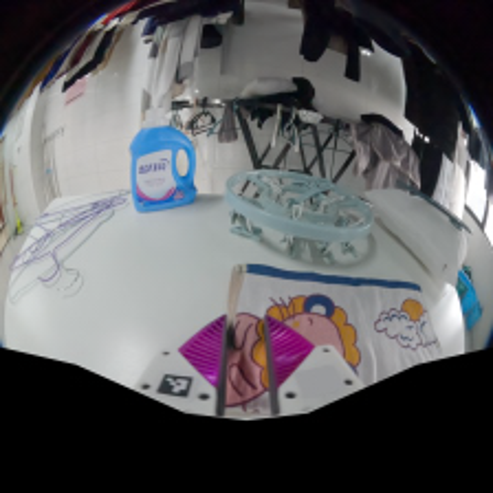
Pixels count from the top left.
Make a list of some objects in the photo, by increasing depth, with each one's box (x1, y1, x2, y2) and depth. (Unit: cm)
1. white cartoon print cloth: [227, 264, 440, 409]; 18.8 cm
2. blue detergent bottle: [130, 108, 196, 213]; 37.6 cm
3. gray garment: [350, 123, 420, 189]; 74.4 cm
4. black garment: [361, 114, 403, 139]; 79.7 cm
5. black garment: [249, 77, 315, 128]; 84.5 cm
6. black metal drying rack: [172, 99, 357, 183]; 96.3 cm
7. gray garment: [218, 101, 238, 143]; 101.8 cm

